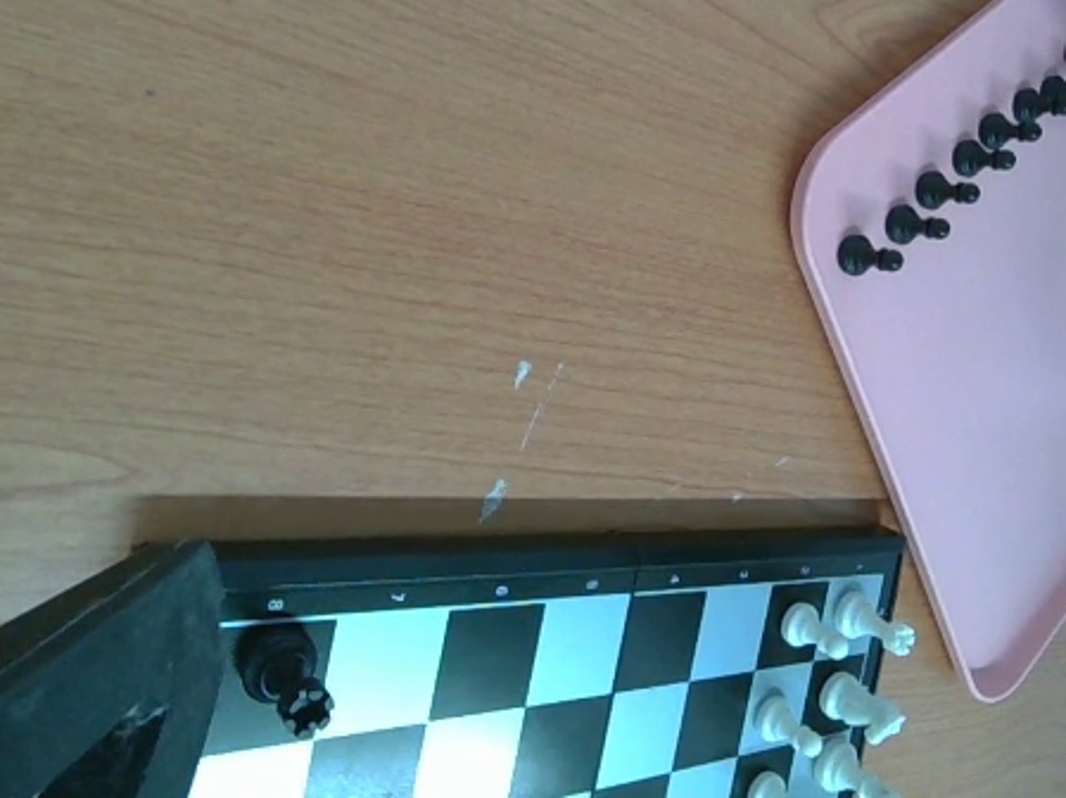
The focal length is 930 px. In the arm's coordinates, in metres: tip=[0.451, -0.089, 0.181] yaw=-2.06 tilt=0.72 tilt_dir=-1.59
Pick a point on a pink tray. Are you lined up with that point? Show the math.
Pink tray: pixel (1010, 362)
Where the gripper would land if it went straight down: (229, 339)
Offset right in the picture ≈ 0.338 m
Offset up in the picture ≈ -0.054 m
Picture right, in the arm's axes = (cos(yaw), sin(yaw)) = (cos(-2.06), sin(-2.06)) = (-0.470, -0.883)
Picture up, in the arm's axes = (-sin(yaw), cos(yaw)) = (0.883, -0.470)
Move = offset right × picture right + offset up × picture up = 0.338 × (-0.470, -0.883) + (-0.054) × (0.883, -0.470) = (-0.207, -0.273) m
Target = tip + move = (0.451, -0.089) + (-0.207, -0.273) = (0.244, -0.362) m
Length of the move = √((-0.207)² + (-0.273)²) = 0.343 m
Lined up (within 0.02 m)? 0.343 ≥ 0.02, so no
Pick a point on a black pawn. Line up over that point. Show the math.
Black pawn: pixel (934, 191)
Where the gripper would land if it went straight down: (229, 339)
Offset right in the picture ≈ 0.261 m
Offset up in the picture ≈ 0.029 m
Picture right, in the arm's axes = (cos(yaw), sin(yaw)) = (cos(-2.06), sin(-2.06)) = (-0.470, -0.883)
Picture up, in the arm's axes = (-sin(yaw), cos(yaw)) = (0.883, -0.470)
Move = offset right × picture right + offset up × picture up = 0.261 × (-0.470, -0.883) + 0.029 × (0.883, -0.470) = (-0.097, -0.244) m
Target = tip + move = (0.451, -0.089) + (-0.097, -0.244) = (0.354, -0.333) m
Length of the move = √((-0.097)² + (-0.244)²) = 0.263 m
Lined up already (within 0.02 m)? 0.263 ≥ 0.02, so no
